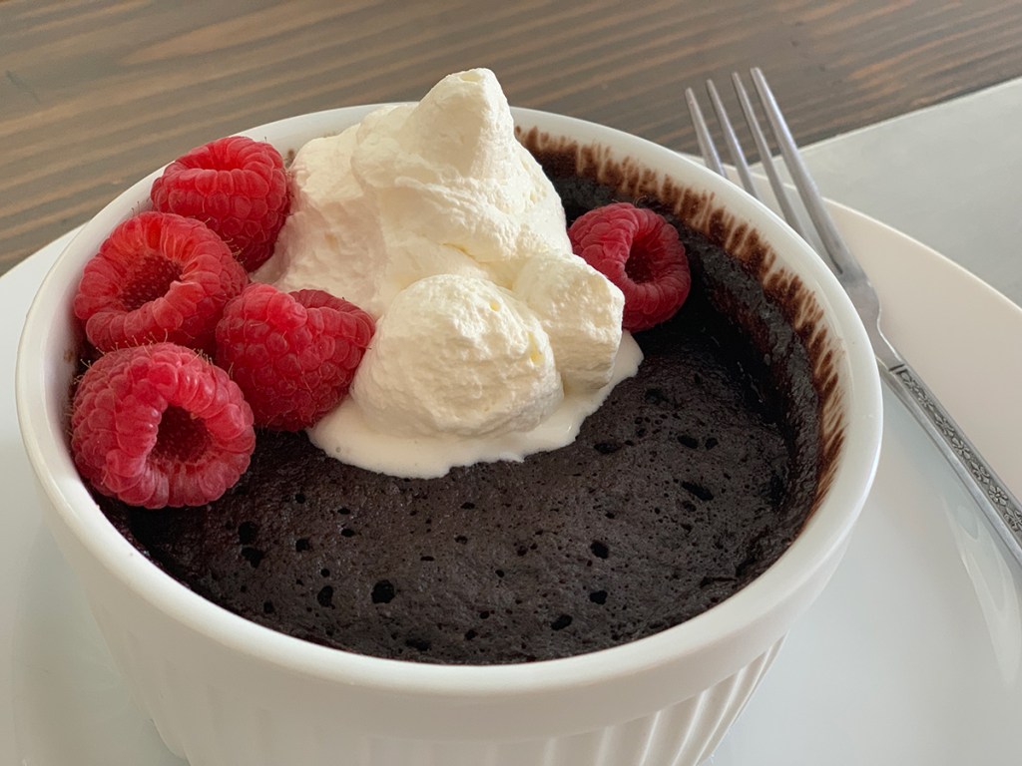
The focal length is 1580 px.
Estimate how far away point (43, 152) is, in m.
0.290
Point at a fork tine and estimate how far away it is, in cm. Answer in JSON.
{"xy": [804, 179], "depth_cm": 25.6}
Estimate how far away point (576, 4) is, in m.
0.337
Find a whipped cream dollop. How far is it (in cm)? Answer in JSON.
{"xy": [451, 287], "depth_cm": 18.3}
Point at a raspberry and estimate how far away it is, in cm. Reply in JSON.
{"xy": [160, 427], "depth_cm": 18.0}
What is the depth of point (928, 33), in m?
0.339
